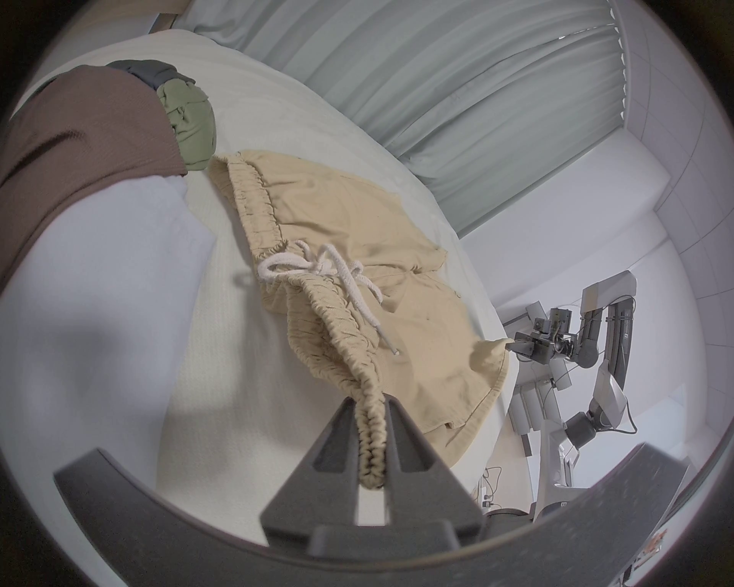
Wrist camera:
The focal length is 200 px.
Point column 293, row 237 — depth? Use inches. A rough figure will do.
About 6in.
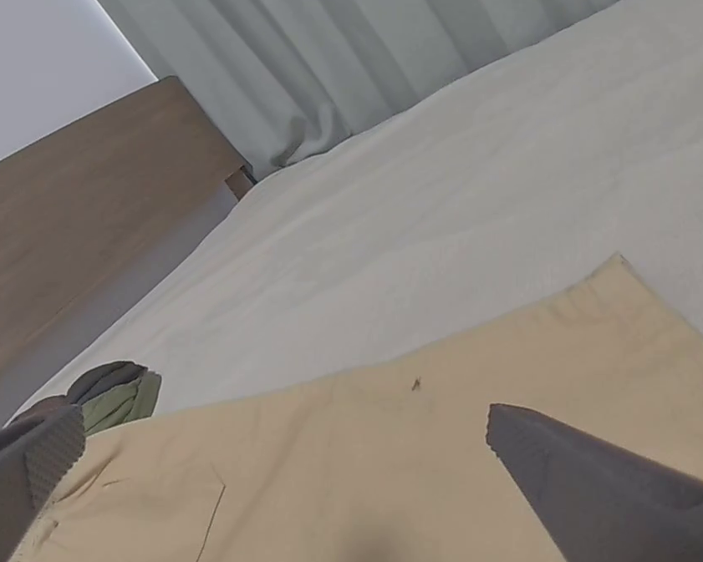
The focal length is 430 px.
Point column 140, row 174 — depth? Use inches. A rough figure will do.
About 43in.
